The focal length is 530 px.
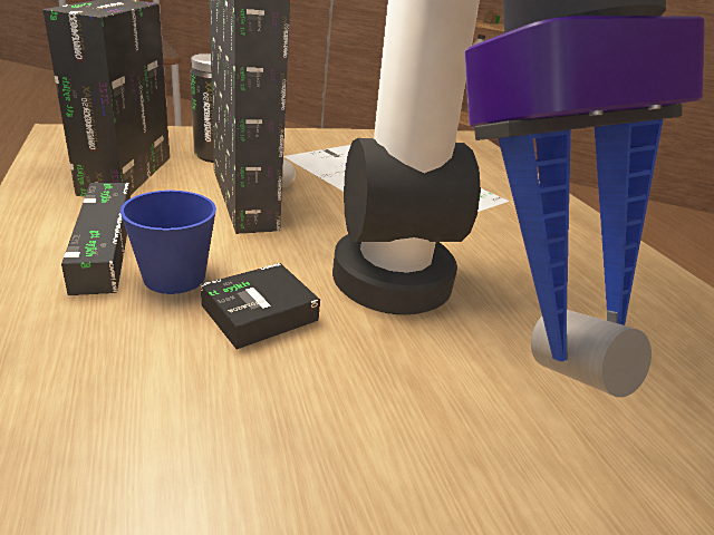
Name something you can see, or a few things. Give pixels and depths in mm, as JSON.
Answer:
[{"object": "cylinder", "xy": [598, 353], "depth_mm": 235}, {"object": "cup", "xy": [170, 249], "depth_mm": 471}, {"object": "box", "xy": [259, 304], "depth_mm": 465}]

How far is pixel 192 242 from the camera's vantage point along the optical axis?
47.8 centimetres

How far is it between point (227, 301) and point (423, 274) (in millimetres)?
190

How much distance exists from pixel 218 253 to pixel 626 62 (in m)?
0.459

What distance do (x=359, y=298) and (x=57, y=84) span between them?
413 mm

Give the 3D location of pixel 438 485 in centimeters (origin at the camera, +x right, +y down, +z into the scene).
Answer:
(5.5, 14.7, 35.7)

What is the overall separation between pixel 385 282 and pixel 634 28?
0.328 meters

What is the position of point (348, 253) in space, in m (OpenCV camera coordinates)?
(-0.009, -0.014, 0.541)

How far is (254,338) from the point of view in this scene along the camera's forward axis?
1.496 ft

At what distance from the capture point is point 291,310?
467 millimetres

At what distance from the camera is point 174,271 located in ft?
1.605

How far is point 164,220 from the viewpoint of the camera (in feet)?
1.742

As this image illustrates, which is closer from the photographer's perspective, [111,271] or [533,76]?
[533,76]

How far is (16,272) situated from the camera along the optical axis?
50.8 centimetres

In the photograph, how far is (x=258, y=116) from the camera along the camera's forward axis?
1.826ft

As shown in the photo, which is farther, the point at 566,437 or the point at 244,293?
the point at 244,293

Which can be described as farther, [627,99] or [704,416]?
[704,416]

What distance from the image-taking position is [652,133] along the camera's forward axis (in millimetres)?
247
